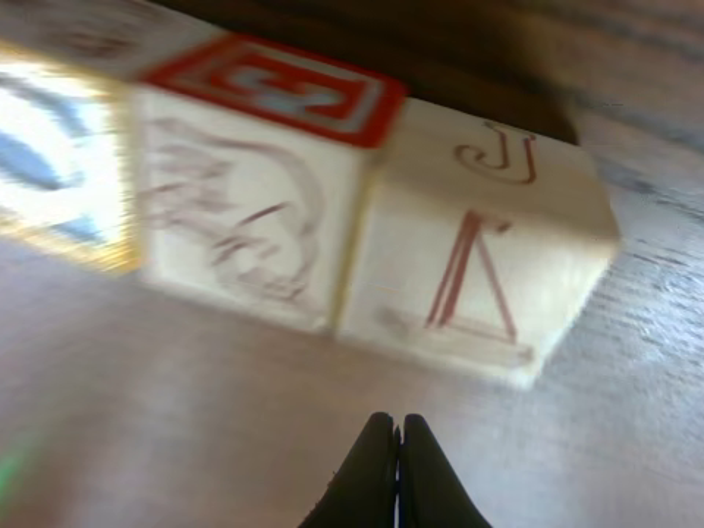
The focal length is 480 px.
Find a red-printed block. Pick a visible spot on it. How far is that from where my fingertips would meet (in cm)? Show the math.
Where the fingertips would meet: pixel (393, 437), depth ≈ 9.5 cm
Red-printed block: pixel (260, 78), depth ≈ 6.0 cm
Ahead = object depth - fingertip depth = 6.0 - 9.5 = -3.5 cm
Right of the fingertips ≈ -1.7 cm
Down from the fingertips ≈ -5.8 cm
Total distance = √(ahead² + right² + down²) = √((-3.5)² + (-1.7)² + (-5.8)²) = 7.0 cm
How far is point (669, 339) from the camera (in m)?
0.097
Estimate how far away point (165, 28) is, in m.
0.067
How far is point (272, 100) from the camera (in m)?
0.055
